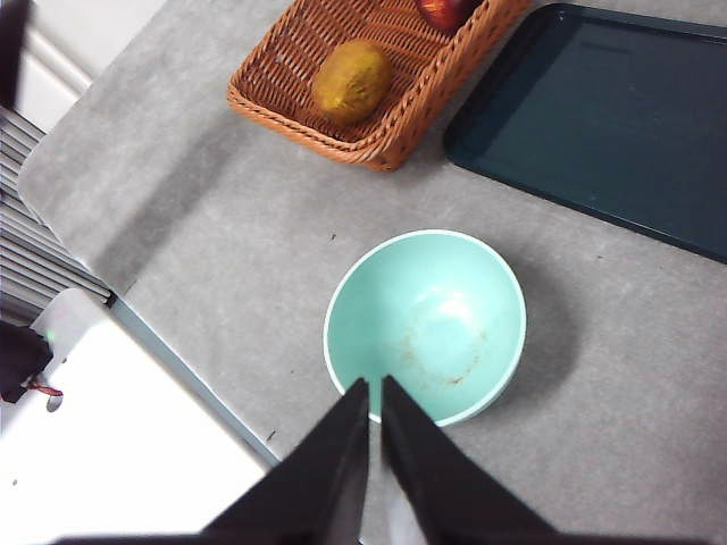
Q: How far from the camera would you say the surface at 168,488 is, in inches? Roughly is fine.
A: 15 in
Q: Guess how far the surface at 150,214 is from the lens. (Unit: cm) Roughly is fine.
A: 52 cm
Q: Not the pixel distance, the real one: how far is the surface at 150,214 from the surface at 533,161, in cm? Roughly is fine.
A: 37 cm
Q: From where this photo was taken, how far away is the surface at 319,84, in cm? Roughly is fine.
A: 43 cm
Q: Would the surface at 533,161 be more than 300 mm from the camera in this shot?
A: Yes
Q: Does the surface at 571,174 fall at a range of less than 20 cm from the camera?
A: No
